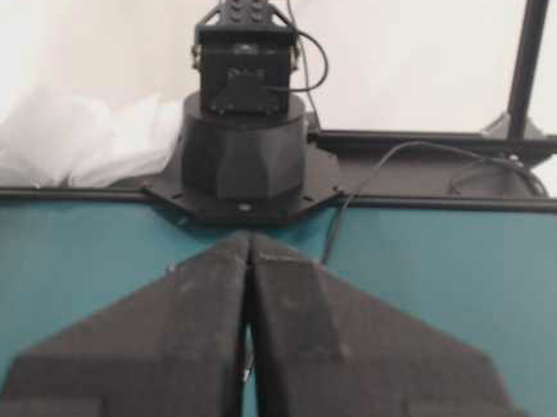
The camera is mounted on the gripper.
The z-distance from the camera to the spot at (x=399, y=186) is 77.6 cm.
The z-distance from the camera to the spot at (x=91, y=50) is 110.4 cm.
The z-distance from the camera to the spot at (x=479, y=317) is 61.1 cm.
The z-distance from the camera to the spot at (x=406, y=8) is 105.4 cm.
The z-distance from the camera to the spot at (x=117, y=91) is 113.0 cm.
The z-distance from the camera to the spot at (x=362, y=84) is 110.9 cm.
